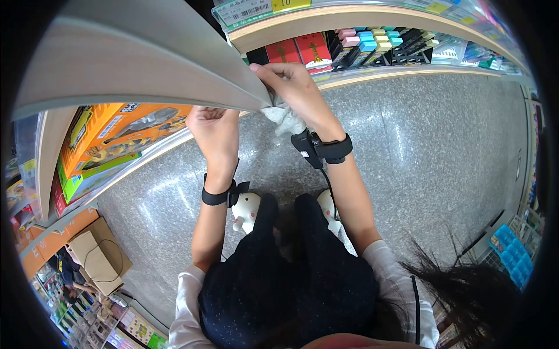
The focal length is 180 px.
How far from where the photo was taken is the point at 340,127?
228mm

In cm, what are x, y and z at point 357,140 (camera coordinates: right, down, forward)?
(22.7, -9.0, 46.8)

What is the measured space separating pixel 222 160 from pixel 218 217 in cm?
10.5

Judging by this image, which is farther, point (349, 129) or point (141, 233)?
point (141, 233)

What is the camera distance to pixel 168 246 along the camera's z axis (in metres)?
0.648

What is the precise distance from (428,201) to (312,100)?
2.146ft

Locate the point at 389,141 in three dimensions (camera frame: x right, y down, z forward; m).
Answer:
(0.340, -0.094, 0.460)

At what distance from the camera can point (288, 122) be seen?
25.6cm

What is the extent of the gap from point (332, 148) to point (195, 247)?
0.941 ft

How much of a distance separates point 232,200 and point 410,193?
0.587 metres

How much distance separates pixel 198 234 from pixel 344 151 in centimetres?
26.8

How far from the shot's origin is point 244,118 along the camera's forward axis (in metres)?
0.483

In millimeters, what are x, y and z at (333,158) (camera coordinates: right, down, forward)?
(78, -20, 245)

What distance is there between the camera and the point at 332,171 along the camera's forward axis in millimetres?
275

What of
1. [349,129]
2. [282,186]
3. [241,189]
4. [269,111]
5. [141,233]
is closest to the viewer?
[269,111]

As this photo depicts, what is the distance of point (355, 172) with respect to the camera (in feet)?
0.856

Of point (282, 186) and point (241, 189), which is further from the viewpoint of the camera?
point (282, 186)

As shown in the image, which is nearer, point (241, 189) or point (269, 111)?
point (269, 111)

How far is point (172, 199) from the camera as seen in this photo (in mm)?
579

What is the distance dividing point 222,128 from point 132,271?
53.04 inches

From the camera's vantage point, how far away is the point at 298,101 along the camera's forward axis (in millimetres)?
208

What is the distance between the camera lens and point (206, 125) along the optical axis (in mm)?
199

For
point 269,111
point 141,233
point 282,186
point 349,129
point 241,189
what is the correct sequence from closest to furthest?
point 269,111
point 241,189
point 349,129
point 282,186
point 141,233
